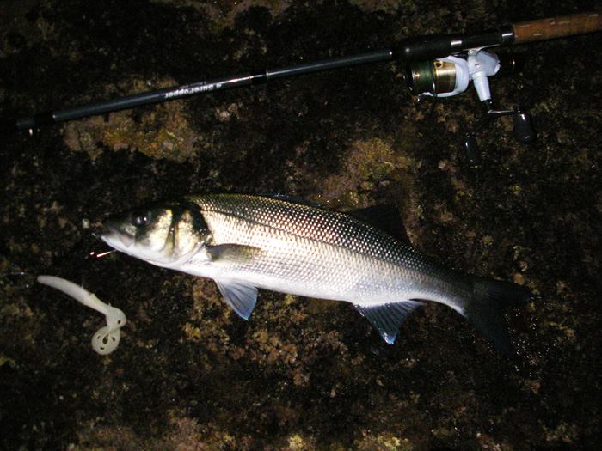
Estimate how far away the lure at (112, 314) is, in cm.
74.0
